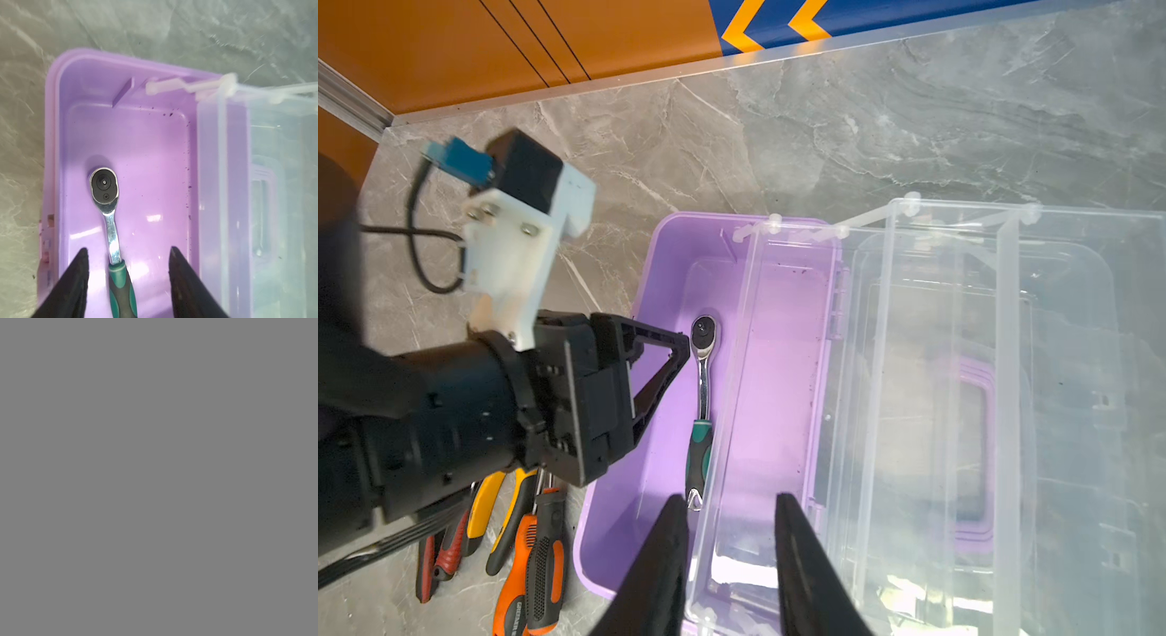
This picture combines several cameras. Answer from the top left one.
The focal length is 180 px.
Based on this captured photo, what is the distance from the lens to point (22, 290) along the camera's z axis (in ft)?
0.456

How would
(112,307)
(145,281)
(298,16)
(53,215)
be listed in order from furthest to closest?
(298,16) > (145,281) > (112,307) > (53,215)

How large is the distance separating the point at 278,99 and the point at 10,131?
214 mm

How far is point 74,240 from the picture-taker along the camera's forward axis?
0.157m

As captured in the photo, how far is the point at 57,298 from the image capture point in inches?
2.30

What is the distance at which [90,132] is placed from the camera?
0.165 m

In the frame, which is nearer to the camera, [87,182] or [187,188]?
[87,182]

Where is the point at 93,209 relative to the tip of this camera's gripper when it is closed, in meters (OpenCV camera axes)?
(-0.047, -0.004, 0.073)

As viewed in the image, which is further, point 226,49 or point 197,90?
point 226,49

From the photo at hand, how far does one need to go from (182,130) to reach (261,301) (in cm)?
25.4

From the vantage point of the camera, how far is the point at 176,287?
3.35 inches

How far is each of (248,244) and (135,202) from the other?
0.103 metres

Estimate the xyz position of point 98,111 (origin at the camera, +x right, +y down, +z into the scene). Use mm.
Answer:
(-60, -44, 169)

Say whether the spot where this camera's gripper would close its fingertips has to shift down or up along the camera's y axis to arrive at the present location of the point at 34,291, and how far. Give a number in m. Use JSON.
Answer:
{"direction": "down", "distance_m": 0.061}

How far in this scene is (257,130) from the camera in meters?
0.281

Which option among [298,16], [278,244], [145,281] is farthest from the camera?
[298,16]

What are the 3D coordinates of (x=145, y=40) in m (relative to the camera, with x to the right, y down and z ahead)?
(-0.016, -0.125, 0.198)

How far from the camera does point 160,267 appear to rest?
20.2 cm

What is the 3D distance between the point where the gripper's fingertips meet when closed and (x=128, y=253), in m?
0.101

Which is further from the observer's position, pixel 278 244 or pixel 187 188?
pixel 278 244

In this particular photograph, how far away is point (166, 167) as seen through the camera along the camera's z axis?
206 mm

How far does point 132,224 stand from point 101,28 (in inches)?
7.59

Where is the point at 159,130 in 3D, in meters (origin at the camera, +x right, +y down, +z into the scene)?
(-0.002, -0.030, 0.202)

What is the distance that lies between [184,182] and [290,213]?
20.4cm

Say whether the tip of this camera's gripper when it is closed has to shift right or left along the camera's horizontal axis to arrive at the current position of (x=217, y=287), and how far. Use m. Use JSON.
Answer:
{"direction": "right", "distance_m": 0.050}

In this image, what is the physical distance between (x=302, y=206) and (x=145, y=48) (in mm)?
329

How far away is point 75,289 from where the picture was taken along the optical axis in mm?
66
